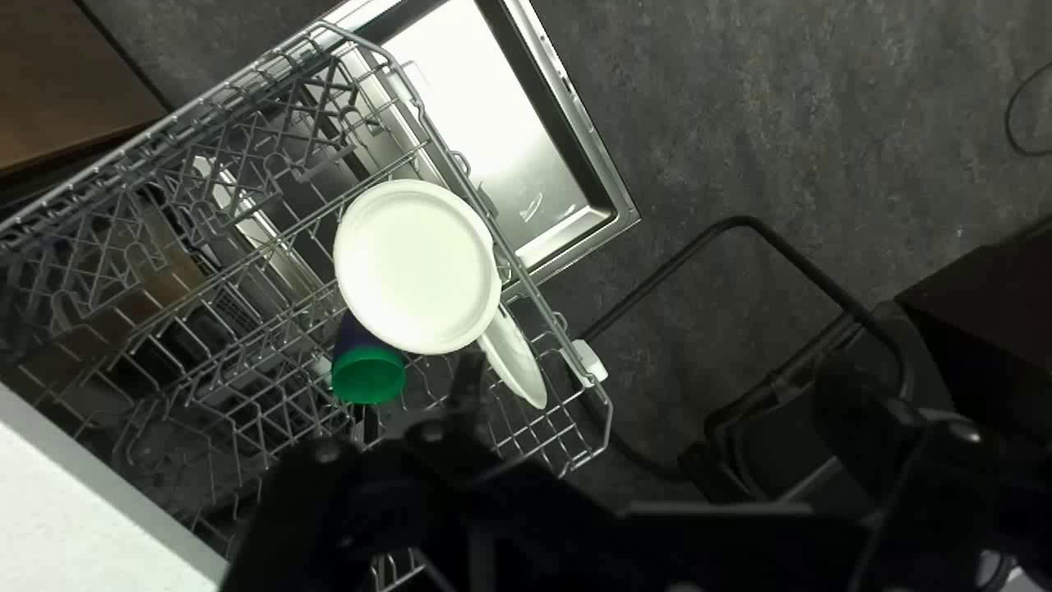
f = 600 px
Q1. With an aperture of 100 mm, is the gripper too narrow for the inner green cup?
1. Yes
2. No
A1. 2. No

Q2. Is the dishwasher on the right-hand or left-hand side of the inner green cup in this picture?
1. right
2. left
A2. 2. left

